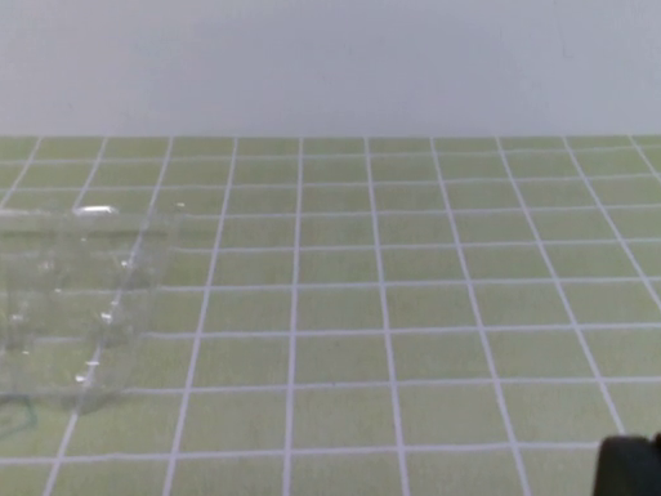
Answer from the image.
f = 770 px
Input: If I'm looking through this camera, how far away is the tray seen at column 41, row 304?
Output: 41.5 centimetres
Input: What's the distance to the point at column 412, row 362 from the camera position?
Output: 37.7 centimetres
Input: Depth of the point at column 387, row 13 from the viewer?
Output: 53.3 centimetres
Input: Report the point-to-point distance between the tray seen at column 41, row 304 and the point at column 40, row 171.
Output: 15.5 centimetres
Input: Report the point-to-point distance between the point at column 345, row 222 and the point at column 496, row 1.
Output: 18.5 centimetres
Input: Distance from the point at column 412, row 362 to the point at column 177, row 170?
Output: 24.6 centimetres
